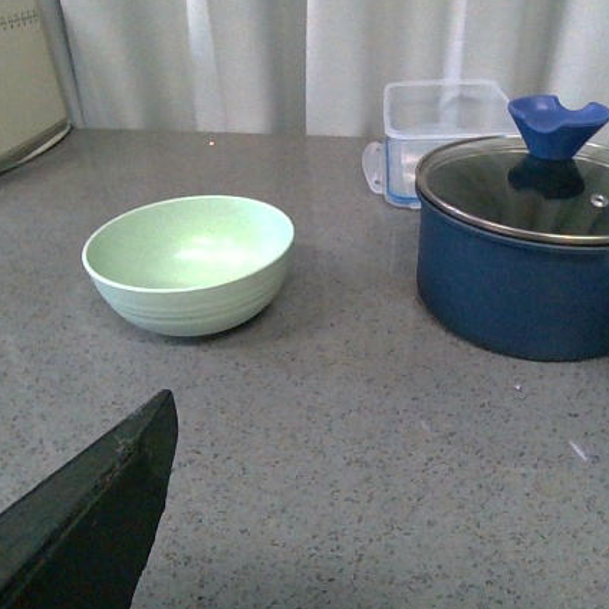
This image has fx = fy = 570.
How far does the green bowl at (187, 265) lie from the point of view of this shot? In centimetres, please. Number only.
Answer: 41.6
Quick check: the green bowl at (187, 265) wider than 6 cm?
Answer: Yes
